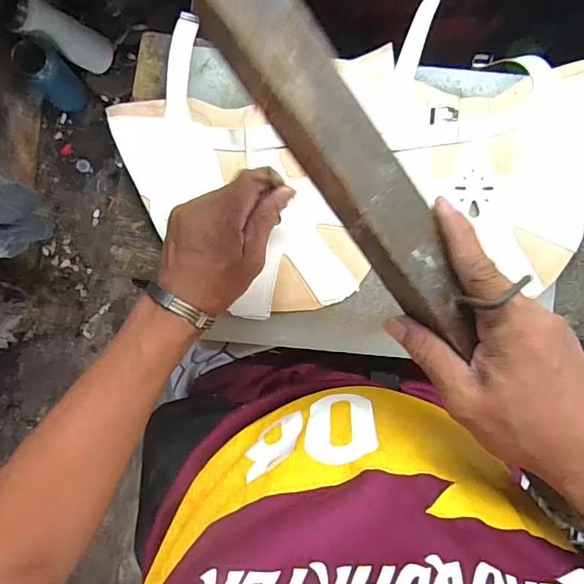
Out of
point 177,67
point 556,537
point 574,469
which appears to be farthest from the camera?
point 177,67

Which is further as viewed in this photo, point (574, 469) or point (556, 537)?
point (556, 537)

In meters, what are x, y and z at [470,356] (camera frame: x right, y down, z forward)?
(0.114, 0.041, 0.295)

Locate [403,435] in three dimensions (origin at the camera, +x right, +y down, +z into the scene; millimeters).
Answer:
(84, 108, 351)

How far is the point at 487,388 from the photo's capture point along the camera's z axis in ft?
0.90

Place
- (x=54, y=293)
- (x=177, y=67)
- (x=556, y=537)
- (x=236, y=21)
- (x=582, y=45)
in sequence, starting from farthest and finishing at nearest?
(x=54, y=293), (x=582, y=45), (x=177, y=67), (x=556, y=537), (x=236, y=21)

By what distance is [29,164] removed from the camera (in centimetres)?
94.5

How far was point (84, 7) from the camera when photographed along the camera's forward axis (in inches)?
36.98

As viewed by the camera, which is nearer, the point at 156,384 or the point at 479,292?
the point at 479,292

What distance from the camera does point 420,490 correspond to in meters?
0.30

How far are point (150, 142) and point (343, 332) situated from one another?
0.851 ft

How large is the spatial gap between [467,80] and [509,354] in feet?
0.96

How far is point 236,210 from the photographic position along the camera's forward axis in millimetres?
356

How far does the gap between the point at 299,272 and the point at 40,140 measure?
2.671 ft

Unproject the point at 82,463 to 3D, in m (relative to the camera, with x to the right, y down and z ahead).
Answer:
(-0.153, 0.125, 0.337)

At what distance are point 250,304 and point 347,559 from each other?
23.9cm

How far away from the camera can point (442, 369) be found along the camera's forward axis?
0.951ft

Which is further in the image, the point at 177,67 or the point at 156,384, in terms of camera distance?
the point at 177,67

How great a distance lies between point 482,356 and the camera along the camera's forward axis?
282mm

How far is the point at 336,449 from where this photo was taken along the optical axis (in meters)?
0.33

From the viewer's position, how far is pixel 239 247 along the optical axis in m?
0.36

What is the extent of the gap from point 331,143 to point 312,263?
0.654ft

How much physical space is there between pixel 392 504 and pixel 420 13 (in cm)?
42.2
